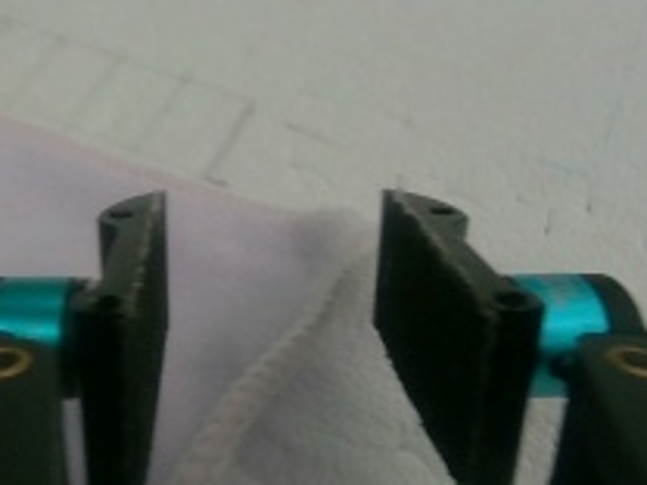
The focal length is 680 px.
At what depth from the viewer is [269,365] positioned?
0.130m

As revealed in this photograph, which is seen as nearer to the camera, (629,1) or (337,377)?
(337,377)

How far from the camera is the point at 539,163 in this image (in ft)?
0.510

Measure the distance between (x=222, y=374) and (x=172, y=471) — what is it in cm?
2.9

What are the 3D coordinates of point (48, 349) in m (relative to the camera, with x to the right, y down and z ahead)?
(-0.028, 0.011, 0.066)

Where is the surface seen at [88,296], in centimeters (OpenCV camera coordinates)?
(-2.6, 0.6, 7.3)

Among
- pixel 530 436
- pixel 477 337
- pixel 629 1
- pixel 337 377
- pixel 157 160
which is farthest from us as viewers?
pixel 629 1

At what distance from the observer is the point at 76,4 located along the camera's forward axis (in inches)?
7.10

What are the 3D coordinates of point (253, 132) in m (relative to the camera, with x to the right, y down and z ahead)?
(-0.017, -0.026, 0.159)

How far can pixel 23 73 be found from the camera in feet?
0.551

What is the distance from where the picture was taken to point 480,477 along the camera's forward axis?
0.081 metres

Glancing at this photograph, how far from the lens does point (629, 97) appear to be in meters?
0.165

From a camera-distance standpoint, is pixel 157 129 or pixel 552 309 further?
pixel 157 129

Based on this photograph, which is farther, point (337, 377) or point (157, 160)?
point (157, 160)

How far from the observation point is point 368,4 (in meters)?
0.179

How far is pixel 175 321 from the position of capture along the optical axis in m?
0.135

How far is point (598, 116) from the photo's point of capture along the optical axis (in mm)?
162

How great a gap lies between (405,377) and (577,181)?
0.075m

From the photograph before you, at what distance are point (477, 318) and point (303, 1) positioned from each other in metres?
0.128

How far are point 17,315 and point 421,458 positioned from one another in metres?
0.079

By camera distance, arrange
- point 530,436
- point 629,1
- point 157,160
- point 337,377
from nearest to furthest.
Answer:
point 530,436, point 337,377, point 157,160, point 629,1

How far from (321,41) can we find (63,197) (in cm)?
7.6
